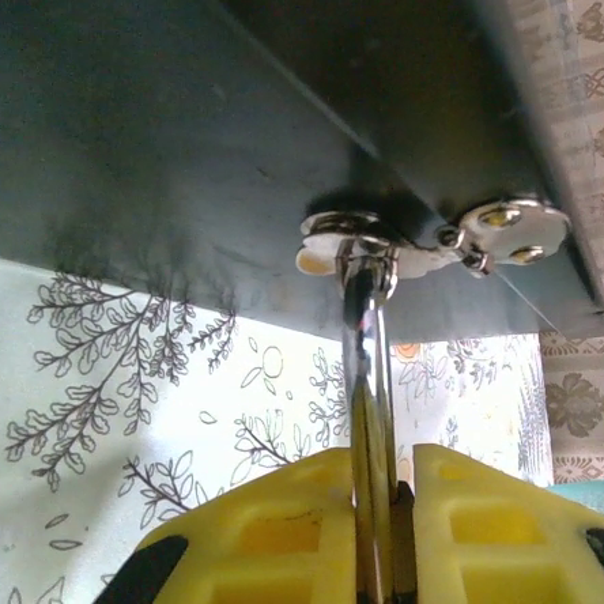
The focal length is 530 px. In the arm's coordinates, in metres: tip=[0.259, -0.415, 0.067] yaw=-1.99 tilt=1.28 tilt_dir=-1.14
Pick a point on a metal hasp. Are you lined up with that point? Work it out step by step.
Metal hasp: at (344, 230)
Spot straight below the gripper: (182, 474)
Gap right in the picture ≈ -0.038 m (measured parallel to the ground, though from here the point appears right of the landing spot)
Gap up in the picture ≈ 0.029 m
Picture right, in the arm's axes = (cos(yaw), sin(yaw)) = (cos(-1.99), sin(-1.99)) = (-0.407, -0.913)
Picture up, in the arm's axes = (-sin(yaw), cos(yaw)) = (0.913, -0.407)
Move = gap right × picture right + gap up × picture up = -0.038 × (-0.407, -0.913) + 0.029 × (0.913, -0.407) = (0.042, 0.023) m
New position = tip + move = (0.259, -0.415) + (0.042, 0.023) = (0.301, -0.392) m
Distance to move = √(0.042² + 0.023²) = 0.048 m
Lined up (within 0.02 m)? 0.048 ≥ 0.02, so no
